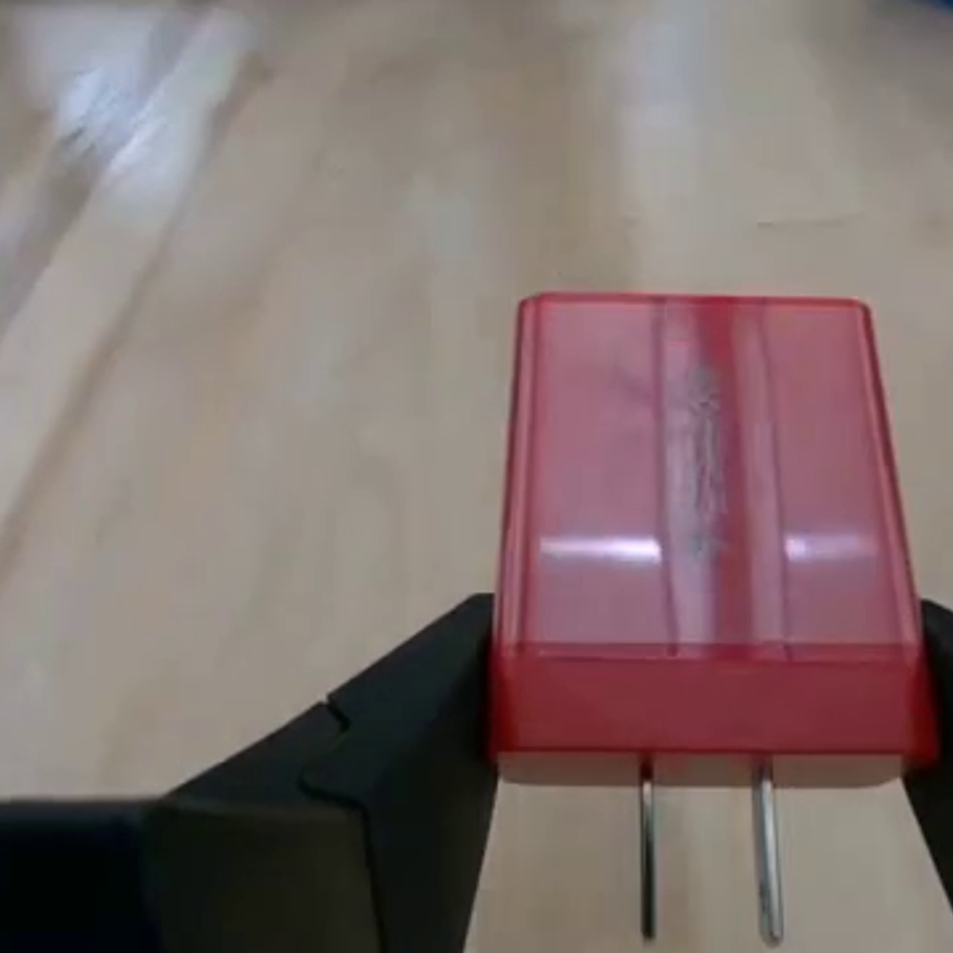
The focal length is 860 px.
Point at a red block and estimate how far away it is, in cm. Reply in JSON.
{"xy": [705, 639], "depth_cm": 8.5}
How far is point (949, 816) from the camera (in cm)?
8.6
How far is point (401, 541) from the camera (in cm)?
24.7
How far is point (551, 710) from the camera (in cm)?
8.3
